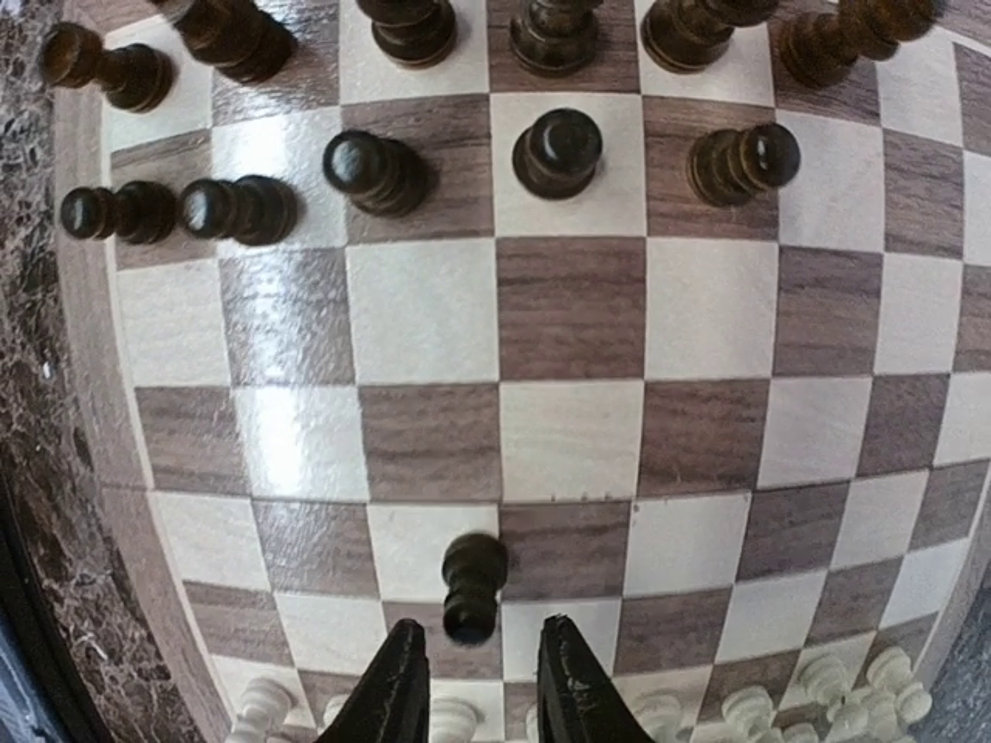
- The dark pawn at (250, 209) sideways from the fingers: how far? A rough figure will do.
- Best guess: 43 mm to the left.
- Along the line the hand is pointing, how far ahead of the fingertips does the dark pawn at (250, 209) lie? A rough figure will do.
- 30 mm.
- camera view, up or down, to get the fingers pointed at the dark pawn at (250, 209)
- Direction: up.
